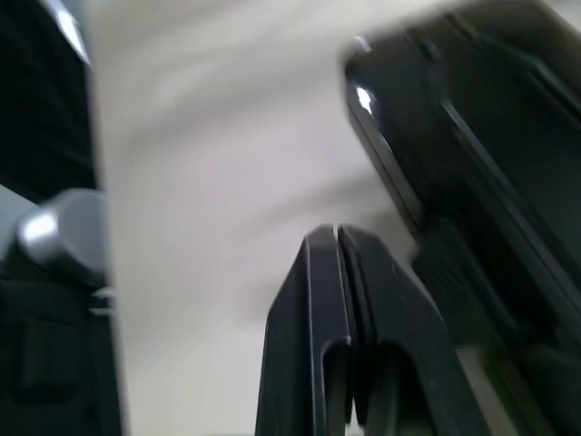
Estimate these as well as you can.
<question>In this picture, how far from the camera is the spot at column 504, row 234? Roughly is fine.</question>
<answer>8cm</answer>
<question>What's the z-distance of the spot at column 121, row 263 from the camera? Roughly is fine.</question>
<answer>16cm</answer>
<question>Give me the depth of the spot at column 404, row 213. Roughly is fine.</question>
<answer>11cm</answer>
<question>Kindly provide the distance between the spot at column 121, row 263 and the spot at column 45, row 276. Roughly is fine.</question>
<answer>20cm</answer>
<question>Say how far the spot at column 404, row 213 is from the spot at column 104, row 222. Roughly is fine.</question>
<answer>14cm</answer>
